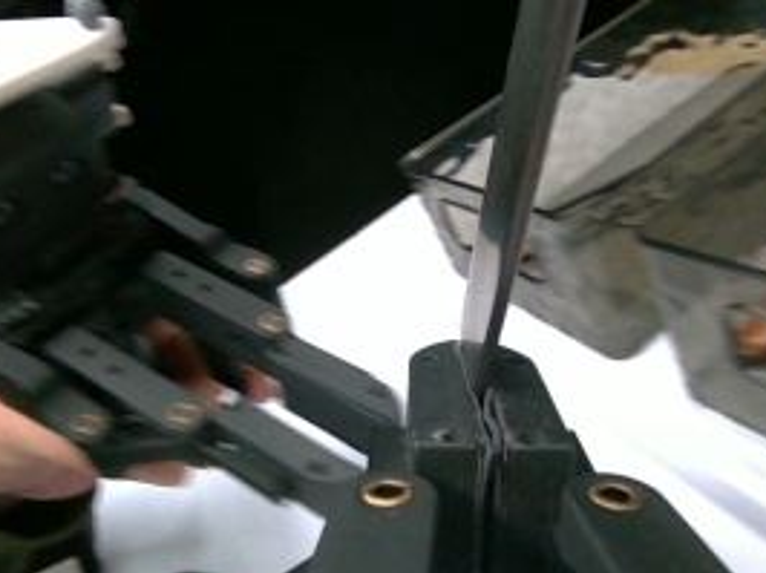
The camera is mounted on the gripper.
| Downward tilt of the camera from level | 27 deg |
